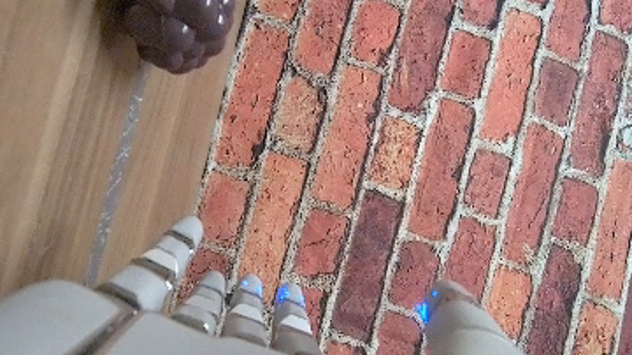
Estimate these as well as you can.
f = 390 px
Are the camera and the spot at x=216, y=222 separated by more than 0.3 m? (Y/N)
Y.
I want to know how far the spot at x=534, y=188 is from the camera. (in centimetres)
57.0
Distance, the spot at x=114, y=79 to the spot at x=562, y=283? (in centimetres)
59.2
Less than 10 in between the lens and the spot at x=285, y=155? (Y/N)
N.
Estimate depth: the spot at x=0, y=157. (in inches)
5.7
